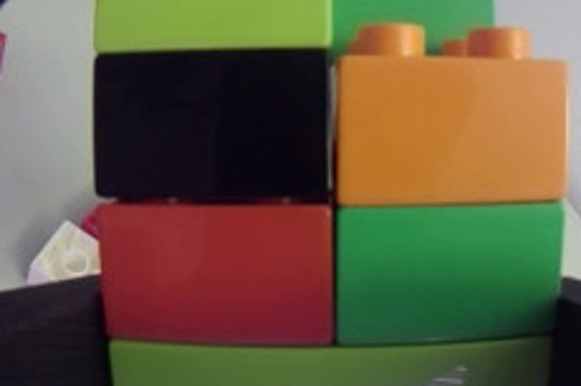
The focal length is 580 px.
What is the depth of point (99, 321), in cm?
7.8
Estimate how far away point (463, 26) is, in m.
0.11
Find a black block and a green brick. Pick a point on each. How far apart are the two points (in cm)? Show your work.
Black block: at (205, 117), depth ≈ 7.8 cm
Green brick: at (448, 268), depth ≈ 8.0 cm
Difference in the image plane ≈ 4.0 cm
Depth difference = 8.0 - 7.8 = 0.2 cm
Total distance = sqrt(difference in the image plane^2 + depth difference^2) = sqrt(4.0^2 + 0.2^2) = 4.0 cm
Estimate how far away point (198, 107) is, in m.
0.08
